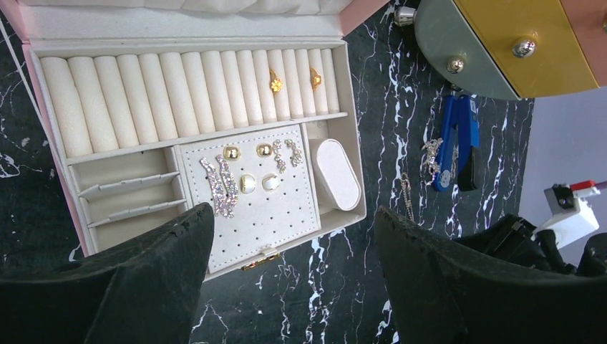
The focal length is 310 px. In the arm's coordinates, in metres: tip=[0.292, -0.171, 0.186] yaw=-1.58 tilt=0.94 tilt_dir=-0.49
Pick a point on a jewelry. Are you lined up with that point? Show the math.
Jewelry: pixel (295, 159)
Spot straight below the gripper: (225, 189)
Error right in the image: about 0.063 m
Error up in the image: about 0.022 m
Image right, in the arm's axes = (cos(yaw), sin(yaw)) = (cos(-1.58), sin(-1.58)) = (-0.009, -1.000)
Image up, in the arm's axes = (-sin(yaw), cos(yaw)) = (1.000, -0.009)
Move = error right * image right + error up * image up = 0.063 * (-0.009, -1.000) + 0.022 * (1.000, -0.009) = (0.021, -0.063) m
Target = tip + move = (0.292, -0.171) + (0.021, -0.063) = (0.313, -0.234) m
Length of the move = sqrt(0.021^2 + (-0.063)^2) = 0.066 m
Lined up (within 0.02 m)? 0.066 >= 0.02, so no
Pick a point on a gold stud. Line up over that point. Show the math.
Gold stud: pixel (230, 150)
Spot straight below the gripper: (225, 189)
Error right in the image: about 0.006 m
Error up in the image: about 0.029 m
Image right, in the arm's axes = (cos(yaw), sin(yaw)) = (cos(-1.58), sin(-1.58)) = (-0.009, -1.000)
Image up, in the arm's axes = (-sin(yaw), cos(yaw)) = (1.000, -0.009)
Move = error right * image right + error up * image up = 0.006 * (-0.009, -1.000) + 0.029 * (1.000, -0.009) = (0.029, -0.006) m
Target = tip + move = (0.292, -0.171) + (0.029, -0.006) = (0.321, -0.177) m
Length of the move = sqrt(0.029^2 + (-0.006)^2) = 0.030 m
Lined up to begin with (within 0.02 m)? 0.030 >= 0.02, so no
